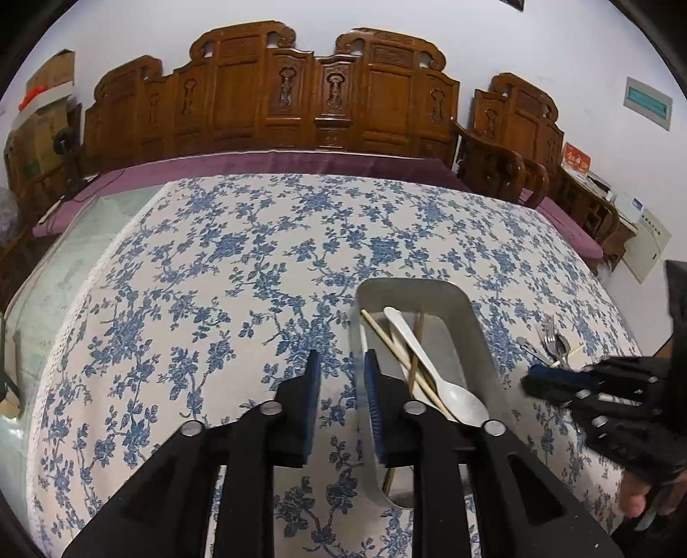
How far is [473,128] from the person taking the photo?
104.5 centimetres

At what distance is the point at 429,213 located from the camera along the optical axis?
1.608ft

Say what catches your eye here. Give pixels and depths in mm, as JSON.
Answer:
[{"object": "grey metal tray", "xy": [472, 317], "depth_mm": 244}, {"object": "white plastic spoon", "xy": [434, 368], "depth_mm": 240}, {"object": "fork", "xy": [554, 343], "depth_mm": 291}]

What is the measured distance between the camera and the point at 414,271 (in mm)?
362

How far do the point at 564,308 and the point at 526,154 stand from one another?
1.277 meters

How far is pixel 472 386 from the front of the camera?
23.5 cm

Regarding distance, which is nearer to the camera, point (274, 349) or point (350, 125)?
point (274, 349)

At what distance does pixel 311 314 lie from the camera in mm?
292

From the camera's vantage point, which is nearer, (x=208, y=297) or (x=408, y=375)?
(x=408, y=375)

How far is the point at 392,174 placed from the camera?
2.986 feet

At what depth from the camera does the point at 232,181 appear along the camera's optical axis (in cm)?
51.1

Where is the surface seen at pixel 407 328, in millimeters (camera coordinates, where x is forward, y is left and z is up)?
(264, -66, -37)

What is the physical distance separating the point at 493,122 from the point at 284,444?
155.7cm

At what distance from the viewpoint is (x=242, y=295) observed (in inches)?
11.76

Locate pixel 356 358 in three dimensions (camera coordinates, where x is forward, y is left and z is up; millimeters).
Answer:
(246, -13, -63)

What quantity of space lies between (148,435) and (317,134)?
120.8 cm

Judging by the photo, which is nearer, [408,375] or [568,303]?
[408,375]

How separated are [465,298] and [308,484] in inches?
9.17
